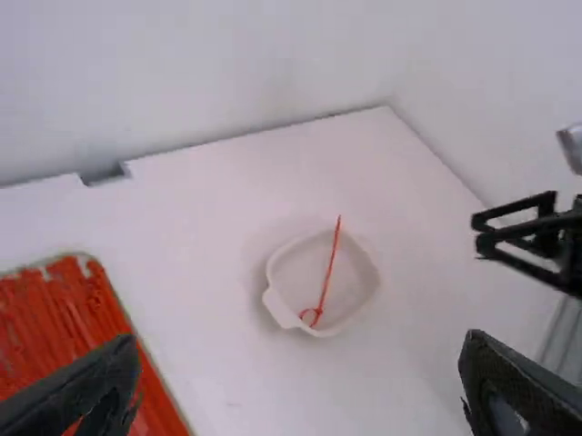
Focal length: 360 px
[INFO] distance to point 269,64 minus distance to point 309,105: -19 cm
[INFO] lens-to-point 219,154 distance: 64 cm
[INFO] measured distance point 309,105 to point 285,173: 21 cm
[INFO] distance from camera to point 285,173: 68 cm
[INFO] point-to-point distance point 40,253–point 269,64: 44 cm
